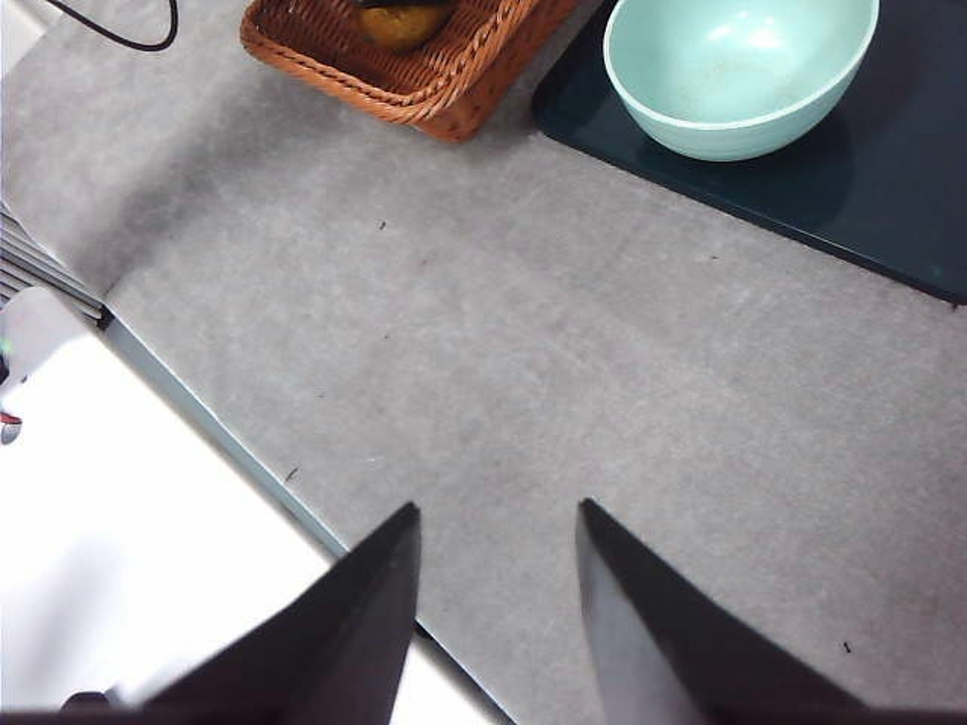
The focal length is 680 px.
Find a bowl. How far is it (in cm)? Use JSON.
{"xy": [739, 70], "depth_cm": 37.3}
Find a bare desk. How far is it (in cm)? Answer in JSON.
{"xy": [606, 379], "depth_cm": 33.4}
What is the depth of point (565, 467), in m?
0.324
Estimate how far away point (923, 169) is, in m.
0.318
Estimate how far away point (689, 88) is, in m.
0.376
